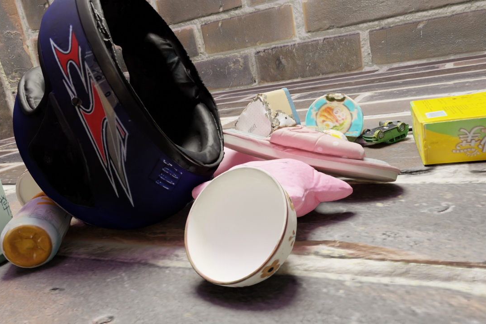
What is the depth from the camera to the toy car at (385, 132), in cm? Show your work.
Edges: (362, 133), (408, 131)
Physical span across the view ≈ 8.6 cm
Apparent span = √((408 - 362)² + (133 - 131)²) = 46 px
Focal length ≈ 410 px
Depth = focal length × physical span / apparent span = 410 × 8.6 / 46 = 76.7 cm
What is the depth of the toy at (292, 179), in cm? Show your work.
Edges: (192, 195), (352, 189)
Physical span across the view ≈ 20.6 cm
Apparent span = √((352 - 192)² + (195 - 189)²) = 160 px
Depth = focal length × physical span / apparent span = 410 × 20.6 / 160 = 52.8 cm
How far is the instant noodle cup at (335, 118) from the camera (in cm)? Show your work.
Edges: (309, 107), (363, 125)
Physical span across the view ≈ 11.7 cm
Apparent span = √((363 - 309)² + (125 - 107)²) = 57 px
Depth = focal length × physical span / apparent span = 410 × 11.7 / 57 = 84.2 cm
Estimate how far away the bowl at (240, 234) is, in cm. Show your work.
Edges: (240, 166), (240, 286)
Physical span across the view ≈ 11.7 cm
Apparent span = 286 - 166 = 120 px
Depth = focal length × physical span / apparent span = 410 × 11.7 / 120 = 40.0 cm
